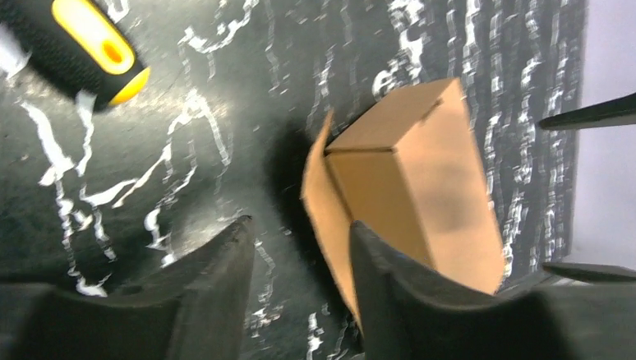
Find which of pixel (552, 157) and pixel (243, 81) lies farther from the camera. Pixel (552, 157) is deeper.
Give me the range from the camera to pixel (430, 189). 22.0 cm.
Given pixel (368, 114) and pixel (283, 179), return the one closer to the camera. Pixel (283, 179) is closer.
